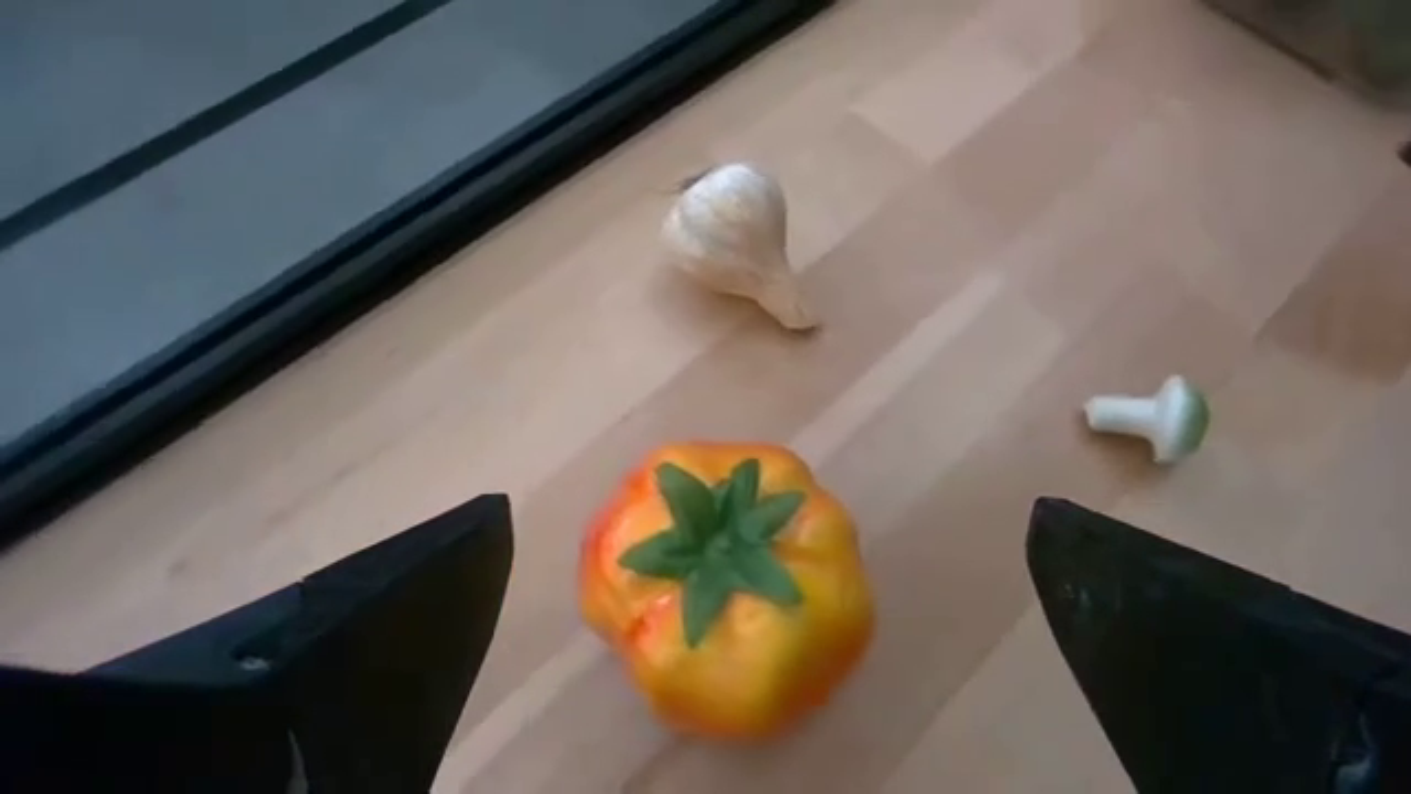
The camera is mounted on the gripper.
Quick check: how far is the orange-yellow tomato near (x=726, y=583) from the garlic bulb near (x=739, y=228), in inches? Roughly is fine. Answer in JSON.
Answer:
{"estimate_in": 5}
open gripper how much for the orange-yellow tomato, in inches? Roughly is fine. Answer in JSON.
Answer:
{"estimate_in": 3}
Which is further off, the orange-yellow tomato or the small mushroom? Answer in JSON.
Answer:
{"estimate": "small mushroom"}
